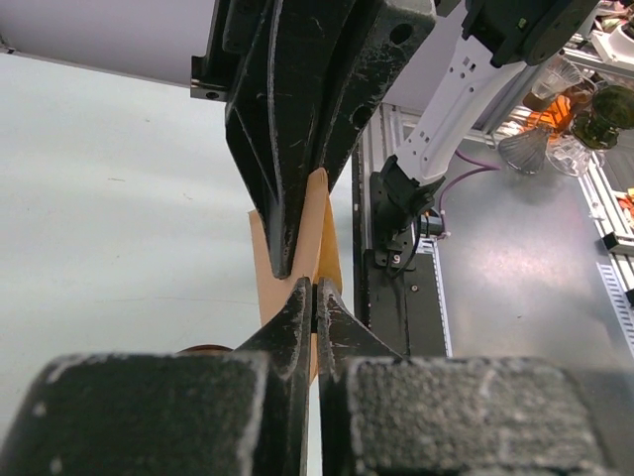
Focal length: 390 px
(1) what is distance between the point at (252, 164) and the point at (446, 100)
(A) 647 mm
(B) 92 mm
(C) 338 mm
(D) 176 mm
Solution: C
(2) Depth reading at the point at (78, 245)?
(A) 154 mm
(B) 289 mm
(C) 542 mm
(D) 1015 mm
Solution: C
(3) how far apart the point at (96, 446) and the point at (199, 182)
(A) 646 mm
(B) 377 mm
Solution: A
(4) How far is the point at (252, 164) from where the picture was taken?
(A) 381 mm
(B) 192 mm
Solution: B
(5) Which is nearer to us in this shot, the point at (446, 100) or the point at (595, 300)?
(A) the point at (446, 100)
(B) the point at (595, 300)
Solution: A
(6) Please tell me the depth of the point at (199, 182) as seen from the camera.
(A) 640 mm
(B) 1632 mm
(C) 2606 mm
(D) 1022 mm
Solution: A
(7) I'd like the distance from the camera to the point at (207, 82).
(A) 626 mm
(B) 1154 mm
(C) 340 mm
(D) 185 mm
Solution: D
